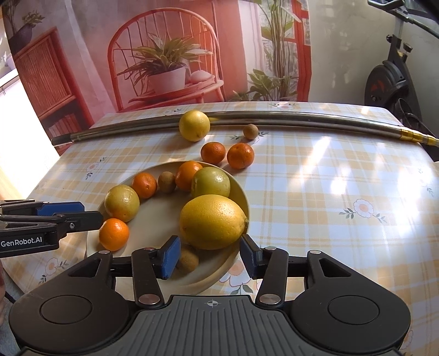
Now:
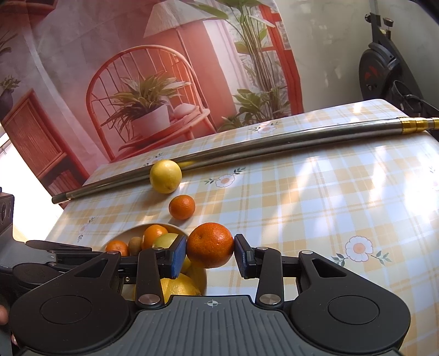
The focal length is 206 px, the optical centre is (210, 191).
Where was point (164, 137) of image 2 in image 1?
[176, 98]
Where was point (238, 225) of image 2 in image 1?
[266, 175]
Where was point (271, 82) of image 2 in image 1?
[285, 70]
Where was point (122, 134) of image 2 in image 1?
[136, 86]
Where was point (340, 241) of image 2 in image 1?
[349, 200]
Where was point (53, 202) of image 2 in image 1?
[53, 143]
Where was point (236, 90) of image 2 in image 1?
[252, 70]
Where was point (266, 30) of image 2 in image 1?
[293, 23]
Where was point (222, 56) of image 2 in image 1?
[247, 36]
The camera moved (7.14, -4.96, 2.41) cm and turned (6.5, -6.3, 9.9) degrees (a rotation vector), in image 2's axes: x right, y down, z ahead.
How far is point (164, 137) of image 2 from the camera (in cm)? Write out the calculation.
Match in image 1: (176, 98)
Lens distortion: too large to triangulate
Estimated depth ≈ 74.3 cm
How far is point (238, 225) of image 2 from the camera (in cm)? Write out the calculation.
Match in image 1: (266, 175)
Lens distortion: small
Without the rotation = (266, 175) rotated by (-6.5, 6.3, -9.9) degrees = (289, 186)
Shift in x = 289 - 238 = 51 px
Pixels from centre = 289 - 210 = 79 px
Depth = (focal length * move right - pixels from centre * move ahead) / shift = (206 * 7.14 - 79 * 2.41) / 51 = (1470.84 - 190.39) / 51 = 1280.45 / 51 = 25.1 cm
